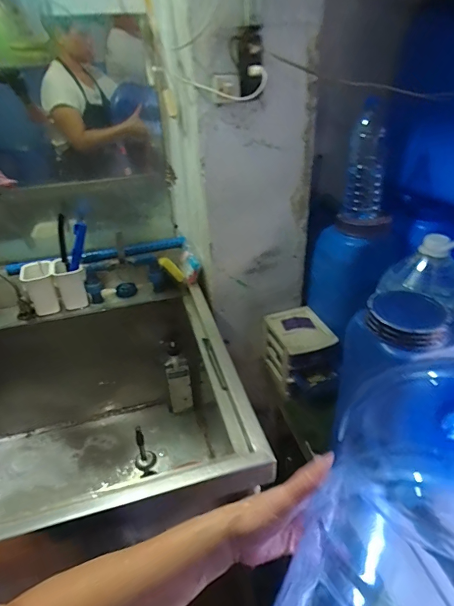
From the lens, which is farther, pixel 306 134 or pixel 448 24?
pixel 448 24

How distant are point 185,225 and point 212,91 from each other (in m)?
0.454

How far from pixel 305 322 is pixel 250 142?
47.7 centimetres

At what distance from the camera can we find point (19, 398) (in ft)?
3.573

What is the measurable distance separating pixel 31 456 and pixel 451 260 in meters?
1.154

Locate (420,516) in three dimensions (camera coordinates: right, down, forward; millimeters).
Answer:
(246, 272, 497)

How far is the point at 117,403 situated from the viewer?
122.2cm

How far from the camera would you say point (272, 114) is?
777 mm

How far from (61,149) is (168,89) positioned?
1.050 metres

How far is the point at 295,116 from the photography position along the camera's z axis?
78.8 cm

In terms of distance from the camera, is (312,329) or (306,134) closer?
(306,134)

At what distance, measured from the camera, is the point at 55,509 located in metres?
0.553

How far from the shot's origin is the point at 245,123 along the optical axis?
0.772m

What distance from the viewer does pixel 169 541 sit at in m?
0.355

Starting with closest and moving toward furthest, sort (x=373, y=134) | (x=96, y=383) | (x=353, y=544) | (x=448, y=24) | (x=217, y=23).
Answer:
(x=353, y=544), (x=217, y=23), (x=373, y=134), (x=448, y=24), (x=96, y=383)

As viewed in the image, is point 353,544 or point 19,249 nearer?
point 353,544

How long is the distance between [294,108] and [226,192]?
0.698ft

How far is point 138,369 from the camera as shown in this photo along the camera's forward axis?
3.936 feet

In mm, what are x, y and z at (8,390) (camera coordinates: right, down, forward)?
(-594, 238, 1062)

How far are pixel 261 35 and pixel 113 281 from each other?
0.671 metres

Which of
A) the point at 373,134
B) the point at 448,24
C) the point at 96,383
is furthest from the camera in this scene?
the point at 96,383

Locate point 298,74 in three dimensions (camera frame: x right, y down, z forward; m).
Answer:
(0.136, -0.432, 0.739)

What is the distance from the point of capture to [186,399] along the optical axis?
1163 millimetres
